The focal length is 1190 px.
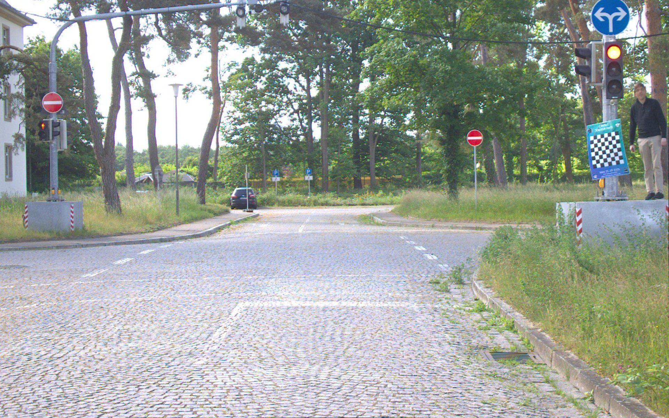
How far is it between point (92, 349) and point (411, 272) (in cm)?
914

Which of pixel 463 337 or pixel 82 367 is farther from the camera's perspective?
pixel 463 337

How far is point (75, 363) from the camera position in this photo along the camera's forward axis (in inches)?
410

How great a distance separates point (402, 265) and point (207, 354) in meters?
11.0

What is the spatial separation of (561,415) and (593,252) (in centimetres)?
689

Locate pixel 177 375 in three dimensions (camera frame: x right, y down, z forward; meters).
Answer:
(-1.22, 1.33, 9.41)

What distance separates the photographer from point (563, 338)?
11117 mm

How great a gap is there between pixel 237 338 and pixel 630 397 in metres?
4.45

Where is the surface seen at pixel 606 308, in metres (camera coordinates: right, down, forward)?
(2.60, 0.98, 11.33)

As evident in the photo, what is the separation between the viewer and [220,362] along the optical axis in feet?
33.2

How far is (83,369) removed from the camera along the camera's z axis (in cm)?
991

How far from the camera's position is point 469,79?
45853 mm

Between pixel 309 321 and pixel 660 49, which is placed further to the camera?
pixel 660 49

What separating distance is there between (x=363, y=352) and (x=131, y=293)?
725 centimetres

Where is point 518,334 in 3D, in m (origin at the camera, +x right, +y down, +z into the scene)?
(1.93, 1.34, 12.41)

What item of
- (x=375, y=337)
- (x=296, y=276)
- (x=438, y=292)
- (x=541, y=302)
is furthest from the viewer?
(x=296, y=276)

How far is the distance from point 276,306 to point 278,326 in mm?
1957

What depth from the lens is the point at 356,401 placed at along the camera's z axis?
8.39 metres

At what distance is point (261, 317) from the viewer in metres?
13.4

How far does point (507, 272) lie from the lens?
15.9 meters

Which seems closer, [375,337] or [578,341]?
[578,341]

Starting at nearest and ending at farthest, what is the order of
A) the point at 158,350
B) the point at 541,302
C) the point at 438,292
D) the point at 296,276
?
the point at 158,350 < the point at 541,302 < the point at 438,292 < the point at 296,276

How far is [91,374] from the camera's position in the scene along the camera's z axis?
9.47 metres
